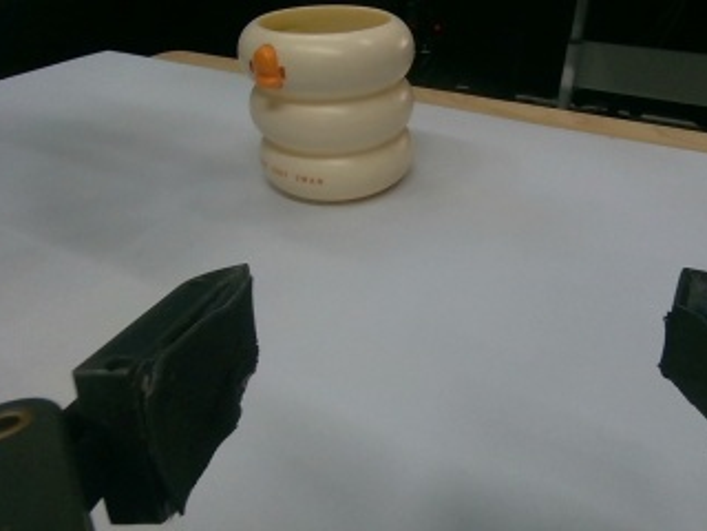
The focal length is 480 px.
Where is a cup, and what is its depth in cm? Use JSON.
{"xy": [323, 54], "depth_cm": 24.7}
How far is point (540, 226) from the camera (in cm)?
28.5
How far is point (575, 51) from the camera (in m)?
1.54
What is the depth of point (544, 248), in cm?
26.8
